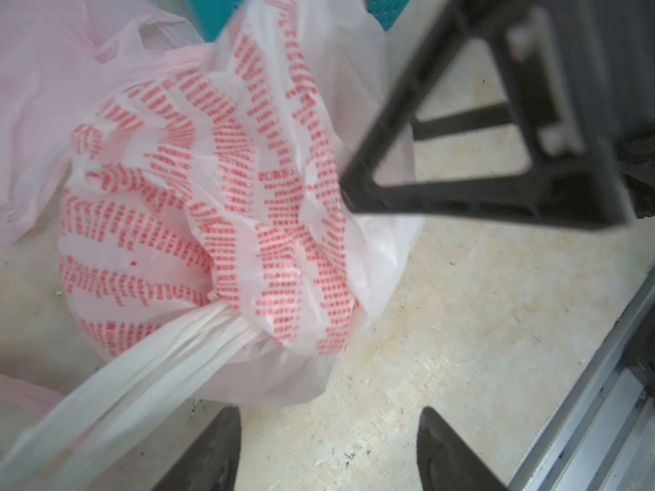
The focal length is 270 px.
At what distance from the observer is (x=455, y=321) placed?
22.7 centimetres

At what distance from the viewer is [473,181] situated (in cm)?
8.1

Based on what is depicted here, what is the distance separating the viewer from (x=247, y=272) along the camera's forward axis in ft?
0.312

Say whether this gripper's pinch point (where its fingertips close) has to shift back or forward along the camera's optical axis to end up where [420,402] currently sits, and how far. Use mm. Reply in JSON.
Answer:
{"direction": "forward", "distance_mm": 109}

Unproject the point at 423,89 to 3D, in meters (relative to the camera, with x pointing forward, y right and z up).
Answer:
(0.070, 0.023, 0.035)

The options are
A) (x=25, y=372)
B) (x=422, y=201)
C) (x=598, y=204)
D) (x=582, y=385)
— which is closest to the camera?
(x=598, y=204)

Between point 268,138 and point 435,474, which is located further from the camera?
point 268,138

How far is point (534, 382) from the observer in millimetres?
228

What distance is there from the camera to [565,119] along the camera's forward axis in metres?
0.060

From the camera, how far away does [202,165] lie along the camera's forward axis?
96 mm

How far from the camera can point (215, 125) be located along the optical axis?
0.103 meters

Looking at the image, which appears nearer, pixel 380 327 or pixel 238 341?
pixel 238 341

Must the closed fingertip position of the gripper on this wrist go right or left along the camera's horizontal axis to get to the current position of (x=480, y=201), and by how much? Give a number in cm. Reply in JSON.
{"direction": "right", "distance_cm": 4.5}

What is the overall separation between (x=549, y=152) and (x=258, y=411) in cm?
19.2

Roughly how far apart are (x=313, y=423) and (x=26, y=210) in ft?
0.752

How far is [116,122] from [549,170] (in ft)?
0.452

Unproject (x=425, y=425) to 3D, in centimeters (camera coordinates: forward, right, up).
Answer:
(8.5, 3.0, -5.2)

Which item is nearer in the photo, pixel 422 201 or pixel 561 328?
pixel 422 201

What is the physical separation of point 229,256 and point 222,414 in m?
0.047

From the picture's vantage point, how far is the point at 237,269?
9.4 centimetres

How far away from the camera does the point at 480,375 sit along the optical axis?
8.62 inches

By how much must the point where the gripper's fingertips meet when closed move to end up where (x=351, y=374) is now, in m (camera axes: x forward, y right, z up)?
(0.104, 0.021, -0.033)

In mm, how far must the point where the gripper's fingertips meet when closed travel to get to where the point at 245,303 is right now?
44

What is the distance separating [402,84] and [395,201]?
3.4cm

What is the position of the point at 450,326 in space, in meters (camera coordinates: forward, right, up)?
(0.225, 0.099, -0.062)

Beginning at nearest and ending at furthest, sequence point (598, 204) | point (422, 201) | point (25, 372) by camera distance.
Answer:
point (598, 204) < point (422, 201) < point (25, 372)

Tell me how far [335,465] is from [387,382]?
0.062 metres
